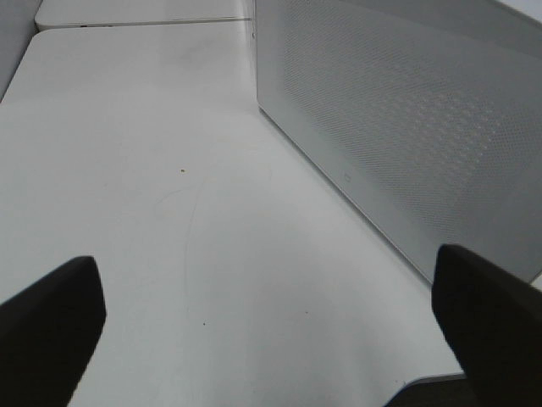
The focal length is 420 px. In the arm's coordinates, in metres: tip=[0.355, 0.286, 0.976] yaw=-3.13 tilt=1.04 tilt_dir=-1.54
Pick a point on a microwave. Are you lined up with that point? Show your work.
Microwave: pixel (406, 127)
Where the gripper would land if lowered vertically: below the picture
Error right in the picture ≈ 0.103 m
Error up in the picture ≈ 0.181 m
Picture right, in the arm's axes = (cos(yaw), sin(yaw)) = (cos(-3.13), sin(-3.13)) = (-1.000, -0.012)
Picture up, in the arm's axes = (-sin(yaw), cos(yaw)) = (0.012, -1.000)
Move = error right × picture right + error up × picture up = 0.103 × (-1.000, -0.012) + 0.181 × (0.012, -1.000) = (-0.101, -0.182) m
Target = tip + move = (0.355, 0.286) + (-0.101, -0.182) = (0.254, 0.104) m
Length of the move = √((-0.101)² + (-0.182)²) = 0.208 m
Lined up (within 0.02 m)? 0.208 ≥ 0.02, so no
